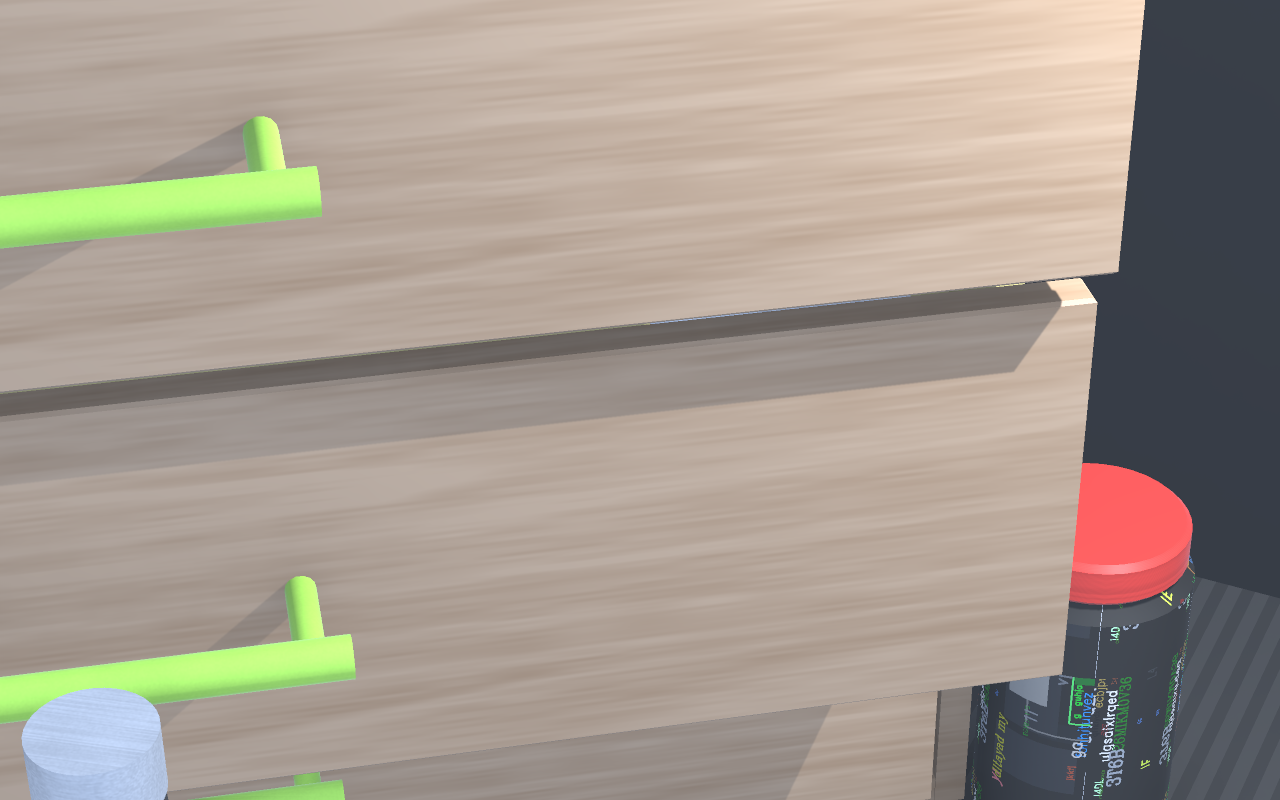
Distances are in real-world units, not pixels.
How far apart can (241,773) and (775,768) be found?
230 mm

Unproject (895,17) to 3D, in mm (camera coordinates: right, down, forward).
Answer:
(58, -86, 624)

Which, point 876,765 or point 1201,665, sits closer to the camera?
point 876,765

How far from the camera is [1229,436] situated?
89.76 inches

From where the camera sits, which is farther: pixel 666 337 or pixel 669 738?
pixel 669 738

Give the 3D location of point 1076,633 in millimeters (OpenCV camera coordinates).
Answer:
(133, 71, 842)

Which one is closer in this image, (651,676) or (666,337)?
(666,337)

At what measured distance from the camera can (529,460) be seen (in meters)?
0.682

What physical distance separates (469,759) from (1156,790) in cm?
22.1

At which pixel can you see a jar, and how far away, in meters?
(1106,661), 0.846 meters

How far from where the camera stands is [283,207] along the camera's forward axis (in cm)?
57.9

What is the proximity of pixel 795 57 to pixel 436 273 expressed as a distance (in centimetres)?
9.6

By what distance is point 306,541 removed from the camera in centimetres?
68.2

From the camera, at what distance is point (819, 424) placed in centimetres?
69.4

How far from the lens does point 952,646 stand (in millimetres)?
741

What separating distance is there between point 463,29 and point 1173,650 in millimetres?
362

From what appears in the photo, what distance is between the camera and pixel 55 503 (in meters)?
0.662

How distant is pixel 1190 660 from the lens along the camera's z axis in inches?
39.12
